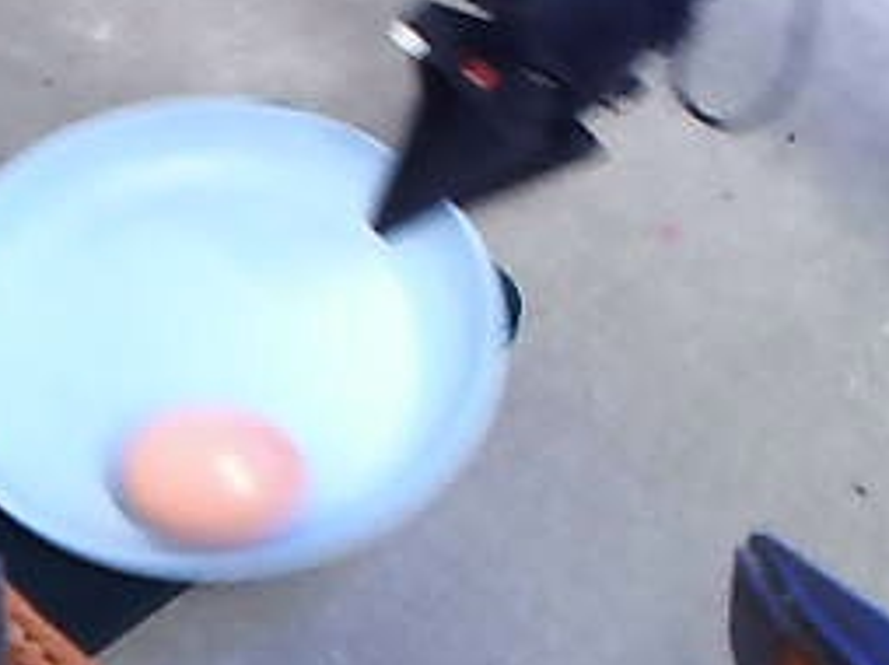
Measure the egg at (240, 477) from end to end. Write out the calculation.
Actual size: about 6.4 cm
Edge pixels: (120, 477), (306, 477)
Apparent size = 306 - 120 = 186 px
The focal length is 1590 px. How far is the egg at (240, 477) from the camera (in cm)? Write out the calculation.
Depth = focal length * actual size / apparent size = 1590 * 6.4 / 186 = 54.7 cm
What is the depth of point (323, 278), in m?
0.639
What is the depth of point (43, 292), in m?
0.619
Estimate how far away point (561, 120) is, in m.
0.523
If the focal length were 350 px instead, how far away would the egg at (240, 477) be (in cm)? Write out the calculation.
Depth = focal length * actual size / apparent size = 350 * 6.4 / 186 = 12.0 cm
